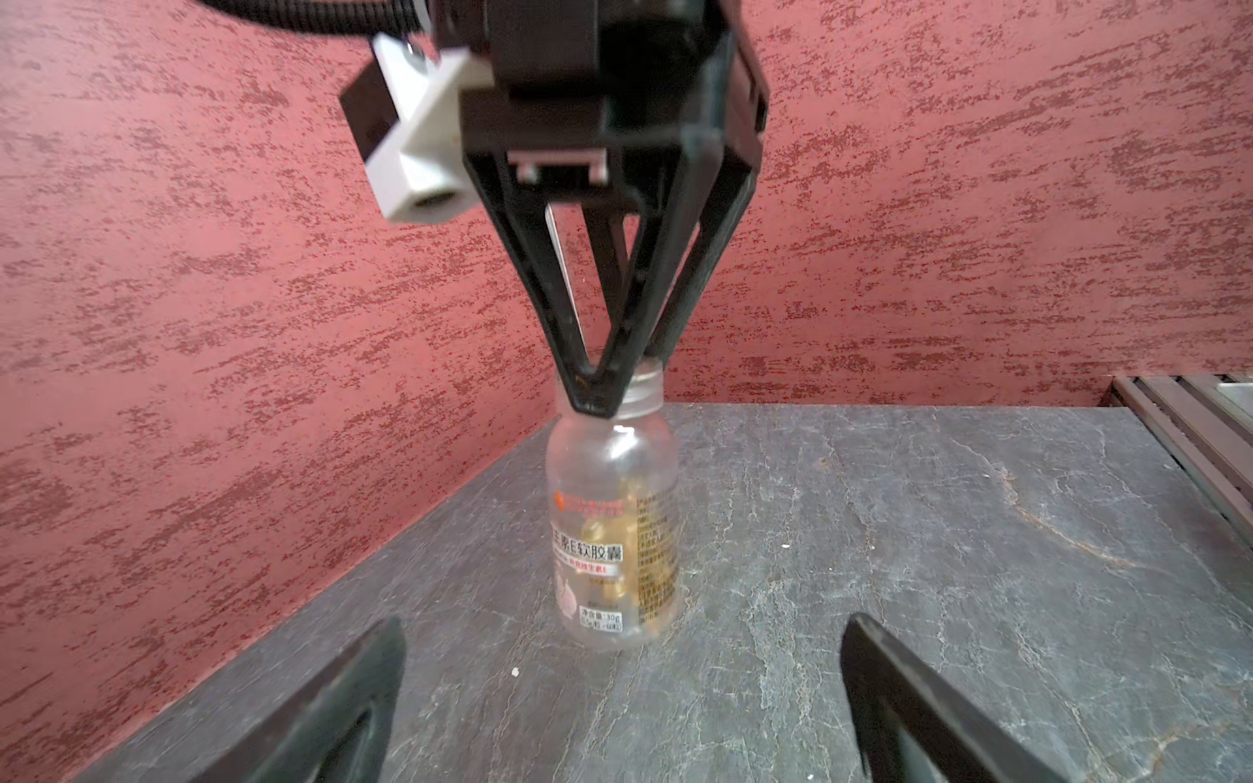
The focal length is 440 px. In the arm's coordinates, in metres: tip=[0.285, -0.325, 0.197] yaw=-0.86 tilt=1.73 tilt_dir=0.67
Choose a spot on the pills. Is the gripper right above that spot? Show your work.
Pills: pixel (628, 504)
Where the gripper would land: below the image
Offset right in the image: about 0.003 m
Offset up in the image: about 0.058 m
Image right, in the arm's axes = (cos(yaw), sin(yaw)) = (cos(-0.86), sin(-0.86)) = (0.652, -0.758)
Image up, in the arm's axes = (-sin(yaw), cos(yaw)) = (0.758, 0.652)
Move = offset right * image right + offset up * image up = 0.003 * (0.652, -0.758) + 0.058 * (0.758, 0.652) = (0.046, 0.036) m
Target = tip + move = (0.285, -0.325) + (0.046, 0.036) = (0.331, -0.289) m
Length of the move = sqrt(0.046^2 + 0.036^2) = 0.058 m
Lined up (within 0.02 m)? 0.058 >= 0.02, so no
